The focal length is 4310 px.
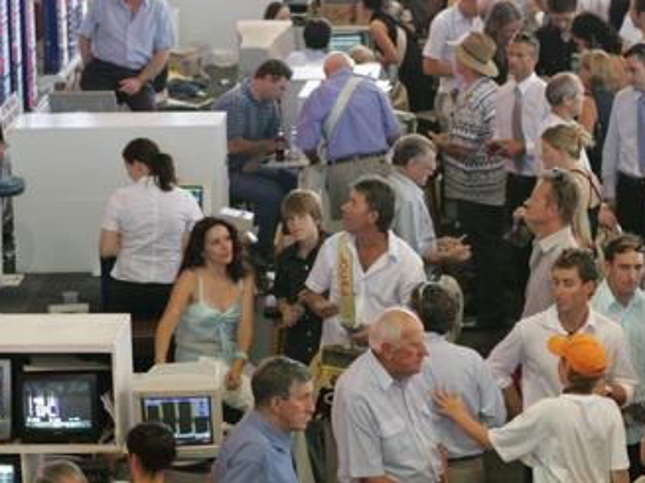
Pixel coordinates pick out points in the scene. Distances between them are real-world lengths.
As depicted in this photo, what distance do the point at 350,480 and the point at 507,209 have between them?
7.58 meters

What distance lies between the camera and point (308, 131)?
741 inches

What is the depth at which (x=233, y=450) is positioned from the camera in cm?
1173

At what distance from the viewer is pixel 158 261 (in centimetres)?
1681

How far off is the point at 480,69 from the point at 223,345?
12.7 feet

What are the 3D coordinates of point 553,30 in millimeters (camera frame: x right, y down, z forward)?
(1146, -1048, 21357)

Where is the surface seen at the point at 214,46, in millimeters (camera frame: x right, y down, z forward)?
(-665, -1197, 26411)

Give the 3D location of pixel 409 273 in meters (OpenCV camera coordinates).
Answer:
(0.30, 0.11, 14.74)

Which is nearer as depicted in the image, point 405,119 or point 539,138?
point 539,138

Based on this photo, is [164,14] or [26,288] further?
[164,14]

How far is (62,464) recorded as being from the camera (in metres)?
11.5

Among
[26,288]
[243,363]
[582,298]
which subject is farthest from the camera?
[26,288]

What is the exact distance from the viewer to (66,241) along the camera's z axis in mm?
18714

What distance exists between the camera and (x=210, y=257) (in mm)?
15342

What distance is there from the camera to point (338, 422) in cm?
1218

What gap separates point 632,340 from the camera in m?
13.5

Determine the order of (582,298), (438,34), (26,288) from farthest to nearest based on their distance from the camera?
(438,34)
(26,288)
(582,298)

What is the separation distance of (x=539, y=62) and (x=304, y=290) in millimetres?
6587

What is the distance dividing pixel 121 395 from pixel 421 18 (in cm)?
1152

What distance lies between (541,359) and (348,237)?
75.3 inches

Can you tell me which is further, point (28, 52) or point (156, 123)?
point (28, 52)

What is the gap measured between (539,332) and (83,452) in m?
1.50

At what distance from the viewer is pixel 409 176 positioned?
16243mm
